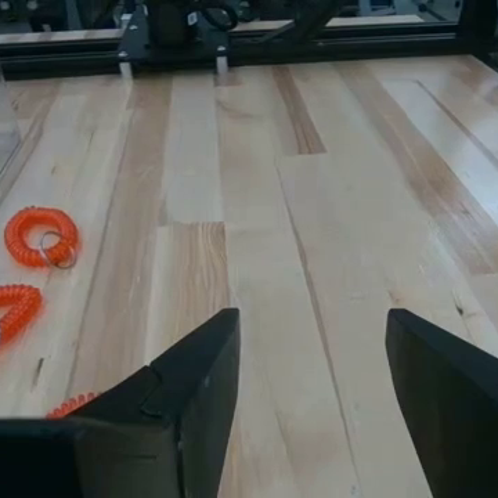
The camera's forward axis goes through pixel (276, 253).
Relative to the camera, what is the 3D location of the red spring keychain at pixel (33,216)? Give three values in millimeters along the axes x right, y up, z backward.
-159, 24, -293

